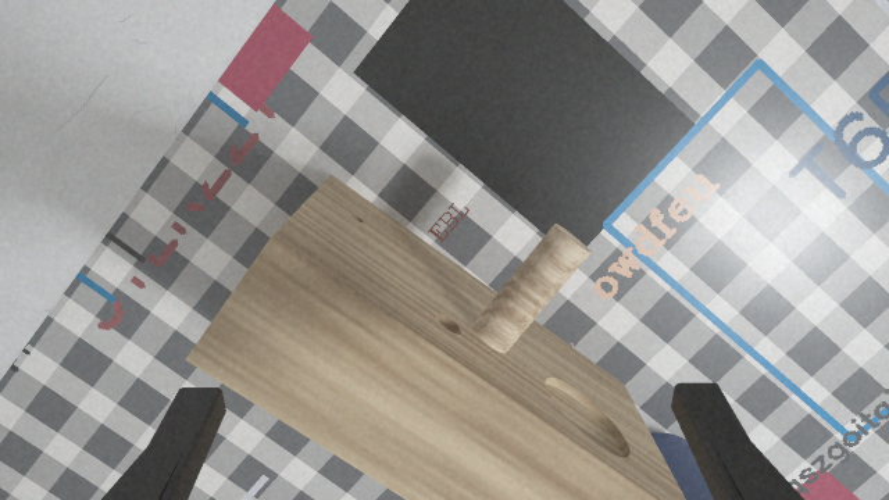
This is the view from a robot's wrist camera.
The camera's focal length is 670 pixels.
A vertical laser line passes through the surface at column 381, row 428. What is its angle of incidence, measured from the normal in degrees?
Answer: 0 deg
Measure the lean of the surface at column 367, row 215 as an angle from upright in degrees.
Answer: 0 deg
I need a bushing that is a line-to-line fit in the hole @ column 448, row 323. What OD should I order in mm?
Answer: 11 mm
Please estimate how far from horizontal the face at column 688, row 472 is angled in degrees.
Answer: 84 deg
